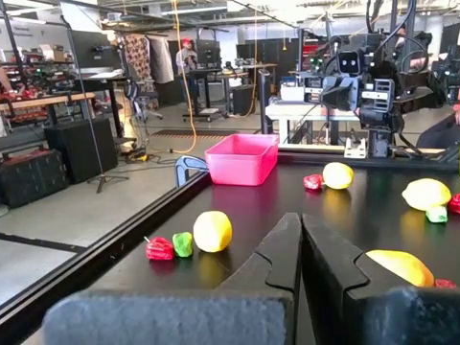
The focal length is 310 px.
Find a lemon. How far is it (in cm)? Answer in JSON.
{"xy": [336, 172], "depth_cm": 59.7}
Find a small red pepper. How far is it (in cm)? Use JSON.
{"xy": [160, 248], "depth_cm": 40.2}
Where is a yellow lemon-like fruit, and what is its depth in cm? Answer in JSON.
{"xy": [213, 225], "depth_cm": 40.7}
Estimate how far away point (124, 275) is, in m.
0.383
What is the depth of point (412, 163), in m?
0.703
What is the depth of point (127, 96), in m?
4.069
